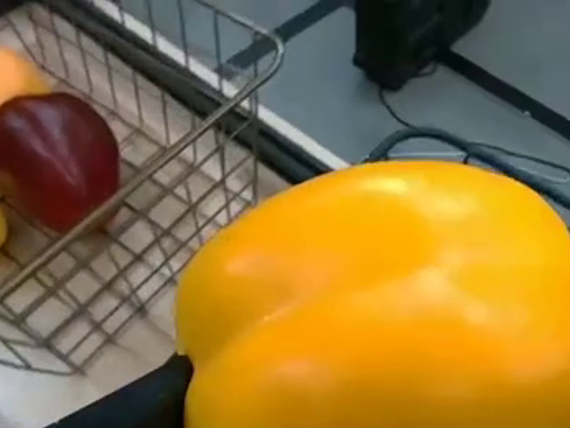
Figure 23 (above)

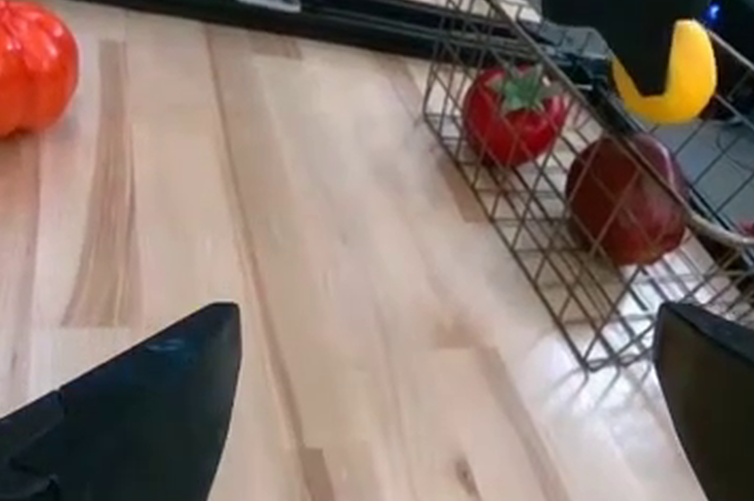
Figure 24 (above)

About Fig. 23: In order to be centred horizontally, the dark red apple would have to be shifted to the right.
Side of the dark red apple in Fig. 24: right.
